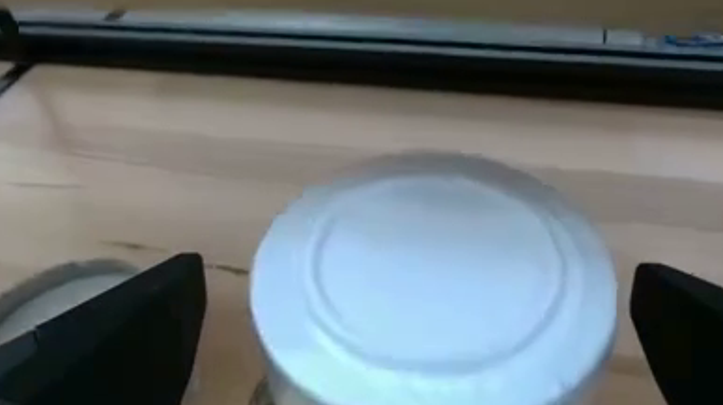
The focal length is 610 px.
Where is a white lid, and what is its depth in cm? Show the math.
Pixel: (434, 277)
Opposite edges: (255, 322), (613, 322)
Size in the image = 613 - 255 = 358 px
Physical size: about 4.0 cm
Distance from the camera = focal length * physical size / size in the image = 610 * 4.0 / 358 = 6.8 cm
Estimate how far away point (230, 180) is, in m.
0.259
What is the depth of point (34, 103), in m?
0.320
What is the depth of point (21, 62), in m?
0.355
